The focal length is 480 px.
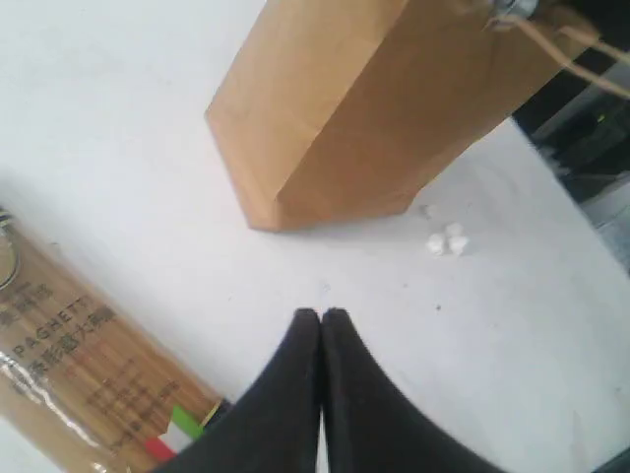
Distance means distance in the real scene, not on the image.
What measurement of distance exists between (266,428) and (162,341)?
296 mm

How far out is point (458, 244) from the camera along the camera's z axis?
563mm

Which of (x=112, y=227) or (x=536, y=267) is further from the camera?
(x=536, y=267)

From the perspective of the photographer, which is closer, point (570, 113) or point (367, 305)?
point (367, 305)

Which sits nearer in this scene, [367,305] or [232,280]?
[232,280]

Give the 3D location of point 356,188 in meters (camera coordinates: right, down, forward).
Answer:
(0.039, -0.023, 0.435)

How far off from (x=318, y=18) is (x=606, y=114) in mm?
2483

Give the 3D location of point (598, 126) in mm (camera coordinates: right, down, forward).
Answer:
(1388, -429, 2381)

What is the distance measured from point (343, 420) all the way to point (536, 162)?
0.865 meters

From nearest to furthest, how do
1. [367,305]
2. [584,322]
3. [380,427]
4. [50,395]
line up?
[380,427], [50,395], [367,305], [584,322]

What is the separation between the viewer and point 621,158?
2.388 meters

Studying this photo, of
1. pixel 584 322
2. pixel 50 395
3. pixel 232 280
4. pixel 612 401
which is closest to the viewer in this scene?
pixel 50 395

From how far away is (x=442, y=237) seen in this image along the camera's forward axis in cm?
56.0

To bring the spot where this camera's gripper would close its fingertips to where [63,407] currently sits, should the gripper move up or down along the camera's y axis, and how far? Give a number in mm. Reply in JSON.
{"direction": "down", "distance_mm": 73}

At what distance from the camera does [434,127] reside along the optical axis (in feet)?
1.267

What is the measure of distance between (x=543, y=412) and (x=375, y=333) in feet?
0.641

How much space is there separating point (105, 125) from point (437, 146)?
295 millimetres

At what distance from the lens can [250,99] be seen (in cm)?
41.4

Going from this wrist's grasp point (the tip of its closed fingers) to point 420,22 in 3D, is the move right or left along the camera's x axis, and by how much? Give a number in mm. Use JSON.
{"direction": "right", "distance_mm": 61}

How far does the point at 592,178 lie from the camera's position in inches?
97.44

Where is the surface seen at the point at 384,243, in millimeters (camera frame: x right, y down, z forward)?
(76, 31, 520)

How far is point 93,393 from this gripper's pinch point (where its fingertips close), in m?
0.211

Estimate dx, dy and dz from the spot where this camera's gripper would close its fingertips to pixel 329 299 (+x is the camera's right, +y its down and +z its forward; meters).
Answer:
(0.012, 0.044, 0.318)

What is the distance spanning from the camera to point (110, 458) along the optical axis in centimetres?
26.1

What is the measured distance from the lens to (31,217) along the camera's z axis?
1.157ft

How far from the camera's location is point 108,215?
0.384 meters

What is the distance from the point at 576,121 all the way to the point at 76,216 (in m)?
2.542
